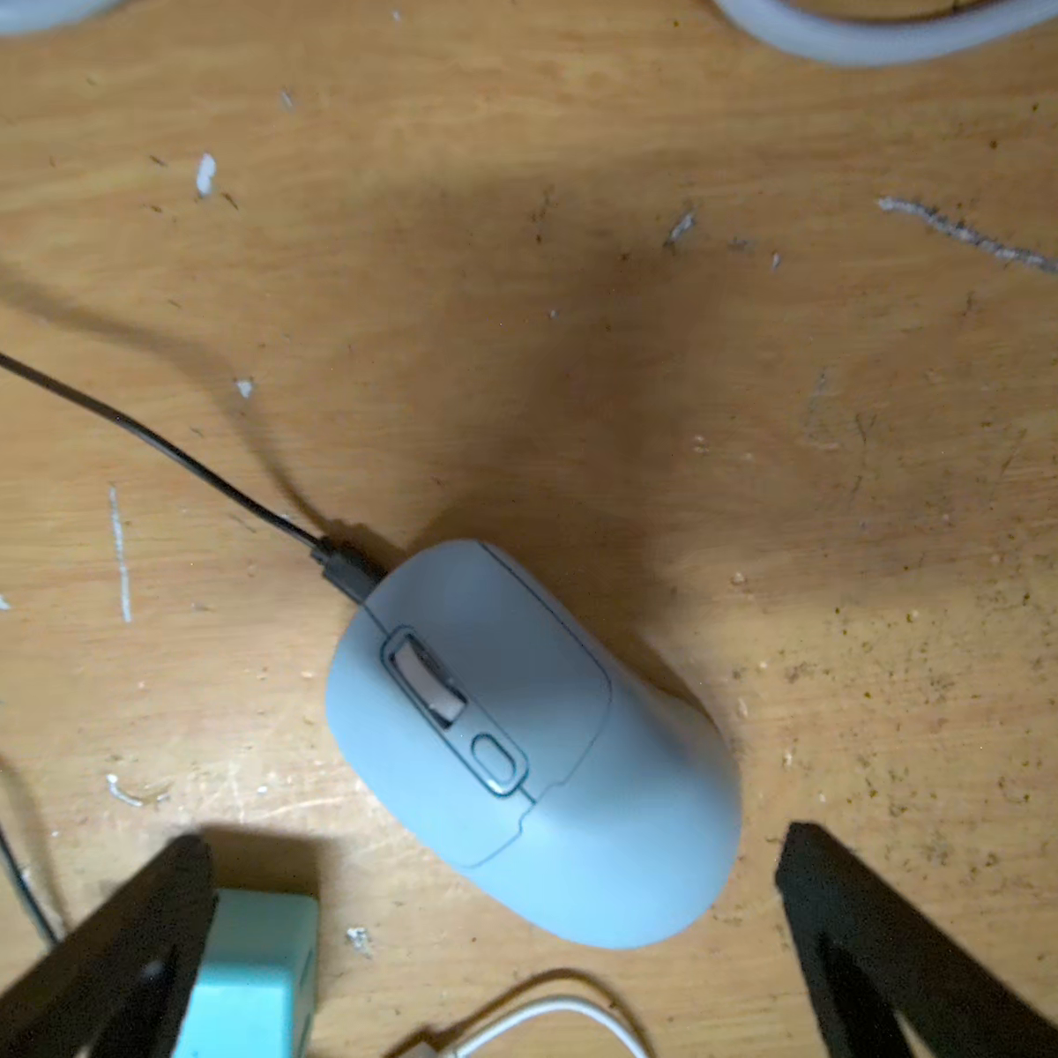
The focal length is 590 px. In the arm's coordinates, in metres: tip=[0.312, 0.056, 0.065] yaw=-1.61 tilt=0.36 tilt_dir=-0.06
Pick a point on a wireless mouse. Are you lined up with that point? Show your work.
Wireless mouse: pixel (557, 777)
Spot straight below the gripper: (485, 778)
Gap right in the image ≈ 0.015 m
Gap up in the image ≈ 0.001 m
Image right, in the arm's axes = (cos(yaw), sin(yaw)) = (cos(-1.61), sin(-1.61)) = (-0.039, -0.999)
Image up, in the arm's axes = (-sin(yaw), cos(yaw)) = (0.999, -0.039)
Move = gap right × image right + gap up × image up = 0.015 × (-0.039, -0.999) + 0.001 × (0.999, -0.039) = (0.000, -0.015) m
New position = tip + move = (0.312, 0.056) + (0.000, -0.015) = (0.312, 0.041) m
Length of the move = √(0.000² + (-0.015)²) = 0.015 m
Lined up (within 0.02 m)? 0.015 < 0.02, so yes
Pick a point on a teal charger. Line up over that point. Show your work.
Teal charger: pixel (252, 997)
Spot straight below the gripper: (485, 778)
Gap right in the image ≈ -0.051 m
Gap up in the image ≈ -0.052 m
Image right, in the arm's axes = (cos(yaw), sin(yaw)) = (cos(-1.61), sin(-1.61)) = (-0.039, -0.999)
Image up, in the arm's axes = (-sin(yaw), cos(yaw)) = (0.999, -0.039)
Move = gap right × image right + gap up × image up = -0.051 × (-0.039, -0.999) + (-0.052) × (0.999, -0.039) = (-0.050, 0.053) m
New position = tip + move = (0.312, 0.056) + (-0.050, 0.053) = (0.262, 0.109) m
Length of the move = √((-0.050)² + 0.053²) = 0.073 m
Lined up before the move (within 0.02 m)? 0.073 ≥ 0.02, so no
